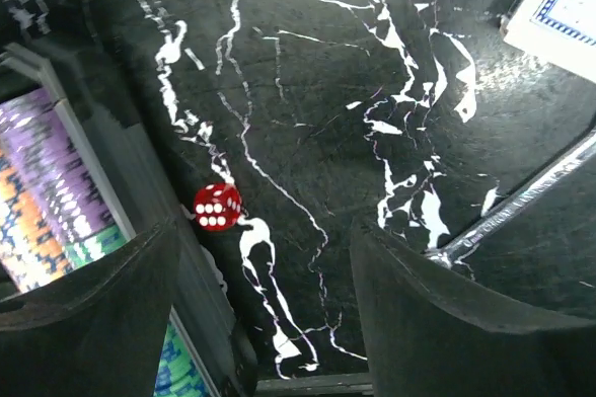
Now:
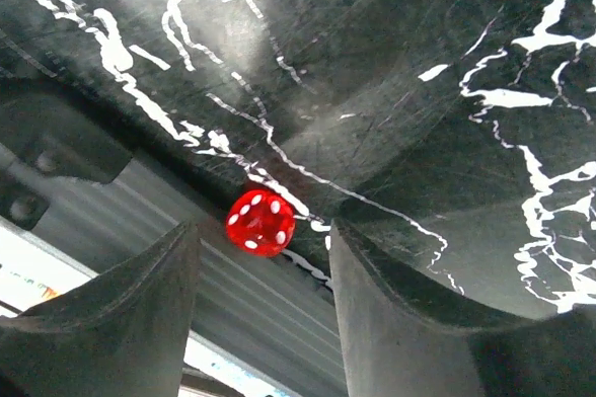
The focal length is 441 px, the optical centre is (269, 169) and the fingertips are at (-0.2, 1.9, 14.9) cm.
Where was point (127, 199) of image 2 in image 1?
[131, 144]
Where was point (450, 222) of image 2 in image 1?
[335, 218]
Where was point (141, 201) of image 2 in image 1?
[138, 150]
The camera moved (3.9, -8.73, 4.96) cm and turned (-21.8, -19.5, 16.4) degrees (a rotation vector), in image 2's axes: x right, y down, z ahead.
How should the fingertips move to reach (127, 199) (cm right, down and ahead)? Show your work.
Match in image 1: (131, 144)
Lens distortion: small
Without the rotation = (131, 144) rotated by (21.8, 19.5, -16.4) degrees = (254, -9)
Parallax in y = -9 − 199 = -208 px
Pixels from centre = -9 − 169 = -178 px
Depth = (focal length × move down − pixels from centre × move ahead) ÷ parallax = (441 × (-8.73) − (-178) × 4.96) ÷ (-208) = (-3849.93 − (-882.88)) ÷ (-208) = -2967.05 ÷ (-208) = 14.3 cm
Right of the camera = (x − centre x) × depth ÷ focal length = (127 − 269) × 14.3 ÷ 441 = -4.6 cm
Down from the camera = (y − centre y) × depth ÷ focal length = (199 − 169) × 14.3 ÷ 441 = 1.0 cm
From the fingertips = (right, down, depth) − fingertips = (-4.6, 1.0, 14.3) − (-0.2, 1.9, 14.9) = (-4.4, -0.9, -0.6) cm
Is that point where the fingertips would close? maybe
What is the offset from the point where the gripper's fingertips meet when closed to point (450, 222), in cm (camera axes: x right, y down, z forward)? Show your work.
Match in image 1: (335, 218)
Lens distortion: small
Without the rotation = (335, 218) rotated by (21.8, 19.5, -16.4) degrees = (497, -6)
Parallax in y = -6 − 222 = -228 px
Pixels from centre = -6 − 169 = -175 px
Depth = (focal length × move down − pixels from centre × move ahead) ÷ parallax = (441 × (-8.73) − (-175) × 4.96) ÷ (-228) = (-3849.93 − (-868)) ÷ (-228) = -2981.93 ÷ (-228) = 13.1 cm
Right of the camera = (x − centre x) × depth ÷ focal length = (450 − 269) × 13.1 ÷ 441 = 5.4 cm
Down from the camera = (y − centre y) × depth ÷ focal length = (222 − 169) × 13.1 ÷ 441 = 1.6 cm
From the fingertips = (right, down, depth) − fingertips = (5.4, 1.6, 13.1) − (-0.2, 1.9, 14.9) = (5.6, -0.3, -1.8) cm
Is that point where the fingertips would close? no
